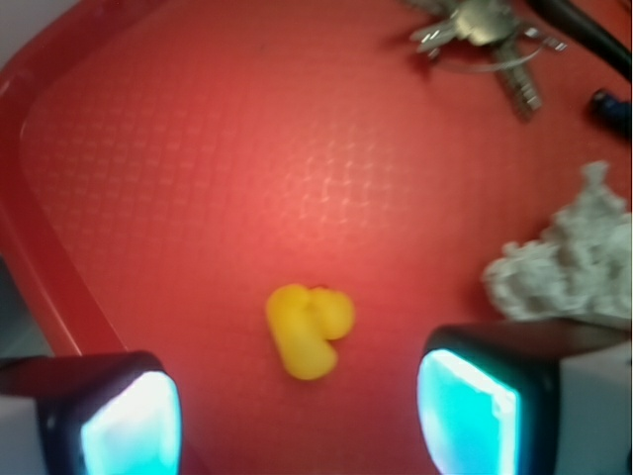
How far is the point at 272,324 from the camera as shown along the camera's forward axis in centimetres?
11.0

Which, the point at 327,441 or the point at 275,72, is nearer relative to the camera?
the point at 327,441

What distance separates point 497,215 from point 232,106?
12.6 cm

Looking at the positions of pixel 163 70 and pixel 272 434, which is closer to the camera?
pixel 272 434

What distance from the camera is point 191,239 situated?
0.140 m

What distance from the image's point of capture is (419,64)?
0.480 feet

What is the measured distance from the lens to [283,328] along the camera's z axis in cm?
10.7

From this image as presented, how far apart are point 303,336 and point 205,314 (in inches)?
2.00

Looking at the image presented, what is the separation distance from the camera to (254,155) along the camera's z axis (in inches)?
5.68

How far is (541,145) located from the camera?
13.9cm

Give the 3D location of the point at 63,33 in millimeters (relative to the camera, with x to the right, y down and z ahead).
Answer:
(-120, -106, 150)

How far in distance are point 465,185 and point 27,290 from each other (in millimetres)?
193

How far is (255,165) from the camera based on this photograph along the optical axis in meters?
0.144

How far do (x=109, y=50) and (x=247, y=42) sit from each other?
2.83 inches

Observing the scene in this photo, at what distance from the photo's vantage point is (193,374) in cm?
13.3

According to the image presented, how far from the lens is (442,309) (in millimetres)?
132

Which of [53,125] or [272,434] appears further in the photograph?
[53,125]

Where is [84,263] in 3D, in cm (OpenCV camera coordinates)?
(-9.7, 1.0, 14.1)

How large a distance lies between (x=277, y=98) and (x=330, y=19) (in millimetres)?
49

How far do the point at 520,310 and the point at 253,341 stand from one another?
0.329 ft

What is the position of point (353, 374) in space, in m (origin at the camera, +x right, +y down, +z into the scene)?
(0.021, 0.053, 0.130)
